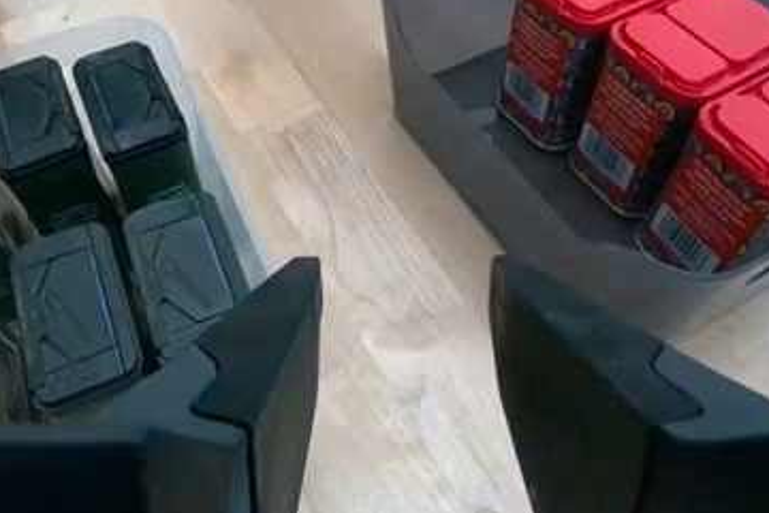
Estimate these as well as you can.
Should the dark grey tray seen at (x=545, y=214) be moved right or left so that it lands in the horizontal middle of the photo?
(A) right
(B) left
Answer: B
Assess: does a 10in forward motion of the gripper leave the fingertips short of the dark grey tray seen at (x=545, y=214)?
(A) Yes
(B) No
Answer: B
